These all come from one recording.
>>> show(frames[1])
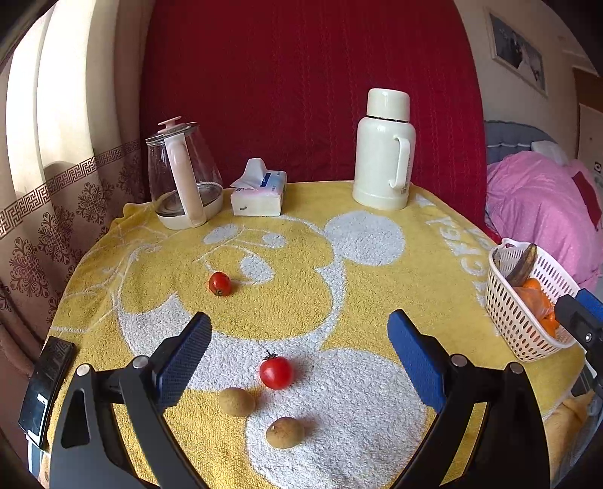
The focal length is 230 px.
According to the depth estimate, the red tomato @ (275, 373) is 168 mm from the camera.
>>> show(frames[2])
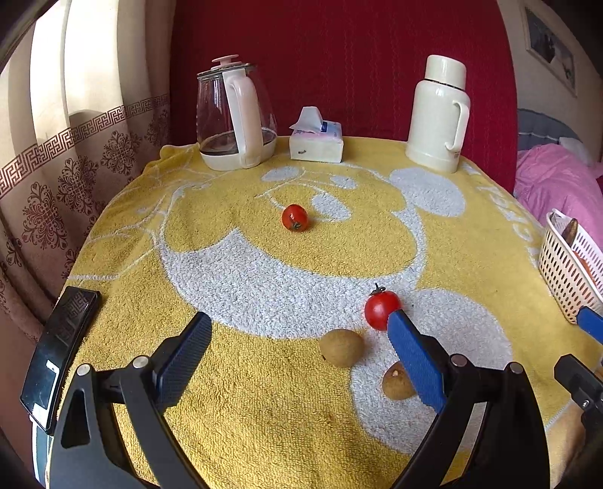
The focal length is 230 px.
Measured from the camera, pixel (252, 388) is 129 mm away.
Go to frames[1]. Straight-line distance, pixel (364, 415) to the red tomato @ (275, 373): 83 mm.
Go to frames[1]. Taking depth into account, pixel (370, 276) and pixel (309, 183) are 321 mm apart.
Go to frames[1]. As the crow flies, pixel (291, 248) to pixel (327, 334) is 146 mm.
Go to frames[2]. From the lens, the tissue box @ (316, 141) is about 368 mm away.
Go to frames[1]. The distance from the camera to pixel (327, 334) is 223 mm.
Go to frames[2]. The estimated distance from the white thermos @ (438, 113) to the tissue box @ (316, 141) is 245 mm.
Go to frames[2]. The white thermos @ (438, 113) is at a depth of 325 mm.
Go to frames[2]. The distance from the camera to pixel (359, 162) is 393 mm.
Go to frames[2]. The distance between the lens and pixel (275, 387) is 131 mm.
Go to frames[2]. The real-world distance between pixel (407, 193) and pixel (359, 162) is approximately 126 mm.
